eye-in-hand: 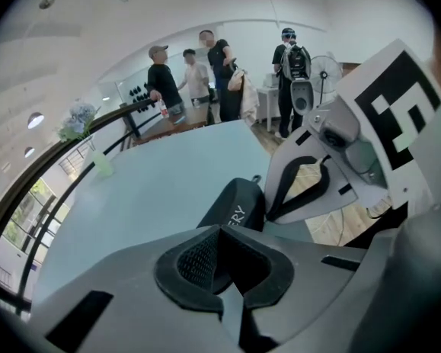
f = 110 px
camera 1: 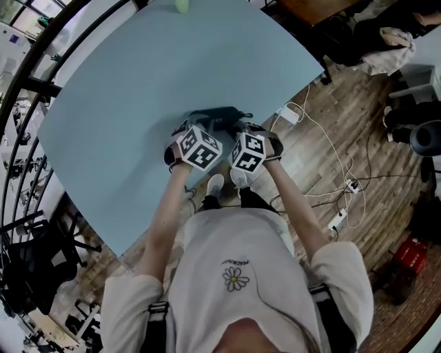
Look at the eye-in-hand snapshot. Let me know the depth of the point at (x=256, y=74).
The depth is 1723 mm.
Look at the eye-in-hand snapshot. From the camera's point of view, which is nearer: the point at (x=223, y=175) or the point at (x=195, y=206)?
The point at (x=195, y=206) is the nearer one.
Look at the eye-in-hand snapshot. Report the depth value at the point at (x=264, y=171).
About 239 mm.
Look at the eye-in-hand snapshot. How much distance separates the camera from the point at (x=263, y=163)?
Roughly 258 mm.
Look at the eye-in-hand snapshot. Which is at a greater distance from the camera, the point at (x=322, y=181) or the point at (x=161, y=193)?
The point at (x=161, y=193) is deeper.
